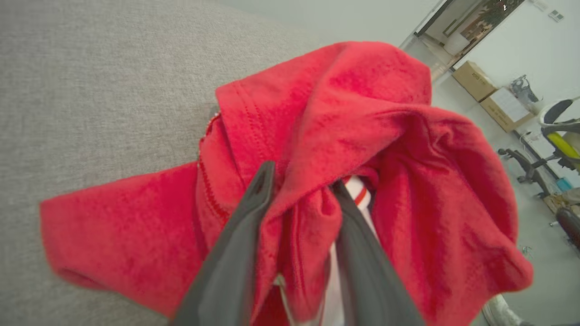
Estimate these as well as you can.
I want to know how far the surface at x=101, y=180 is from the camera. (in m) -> Roughly 0.105 meters
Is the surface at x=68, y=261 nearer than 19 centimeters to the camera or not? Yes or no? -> Yes
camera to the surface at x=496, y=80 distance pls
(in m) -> Roughly 2.457 meters
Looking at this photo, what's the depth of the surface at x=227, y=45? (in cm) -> Roughly 21.1 centimeters
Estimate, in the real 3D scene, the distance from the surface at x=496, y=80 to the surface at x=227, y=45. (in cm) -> Roughly 342.6 centimeters
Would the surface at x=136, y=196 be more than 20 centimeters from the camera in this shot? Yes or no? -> No
